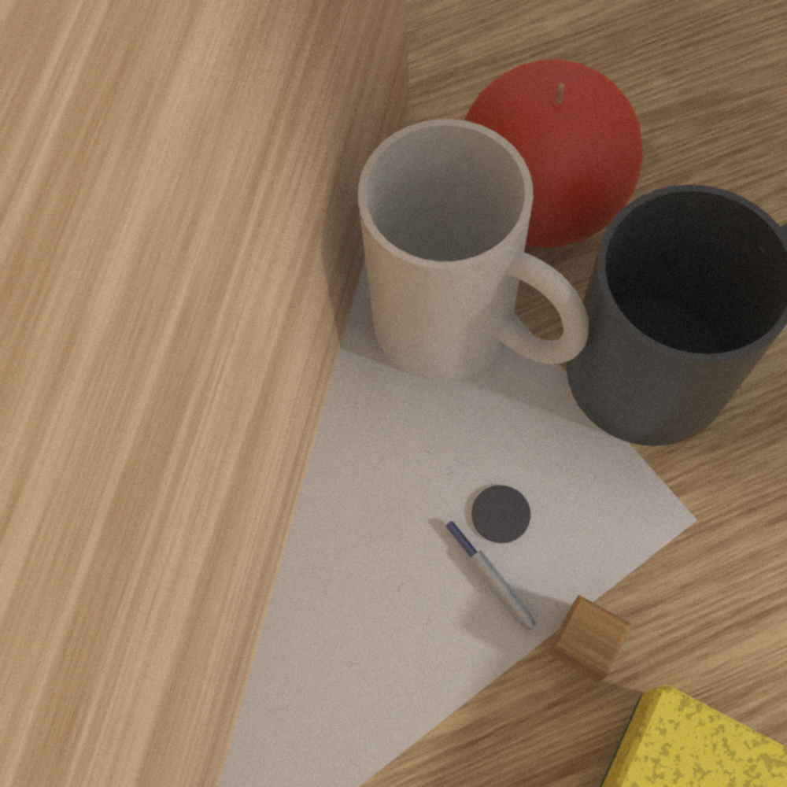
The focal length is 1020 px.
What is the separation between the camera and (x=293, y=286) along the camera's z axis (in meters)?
0.358

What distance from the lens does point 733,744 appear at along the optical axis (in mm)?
369

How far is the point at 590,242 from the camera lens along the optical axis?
1.612ft

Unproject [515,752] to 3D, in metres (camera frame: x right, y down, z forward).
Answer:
(0.049, 0.144, 0.407)

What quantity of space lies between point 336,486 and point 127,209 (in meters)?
0.259

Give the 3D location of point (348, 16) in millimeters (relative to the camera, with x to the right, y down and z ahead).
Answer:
(-16, -133, 357)

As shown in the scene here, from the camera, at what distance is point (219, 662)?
1.192ft

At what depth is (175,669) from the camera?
12.15 inches

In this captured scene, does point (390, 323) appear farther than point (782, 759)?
Yes

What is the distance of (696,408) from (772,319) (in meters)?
0.046

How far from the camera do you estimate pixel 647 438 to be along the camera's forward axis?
17.47 inches

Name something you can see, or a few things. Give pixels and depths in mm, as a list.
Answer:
- coin [500, 514]: 441 mm
- plug [494, 579]: 425 mm

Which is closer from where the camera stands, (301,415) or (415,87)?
(301,415)

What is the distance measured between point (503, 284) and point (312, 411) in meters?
0.102

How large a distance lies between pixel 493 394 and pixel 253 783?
0.638 feet

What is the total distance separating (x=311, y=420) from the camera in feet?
1.446

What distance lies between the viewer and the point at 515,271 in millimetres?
386

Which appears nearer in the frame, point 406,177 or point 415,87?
point 406,177
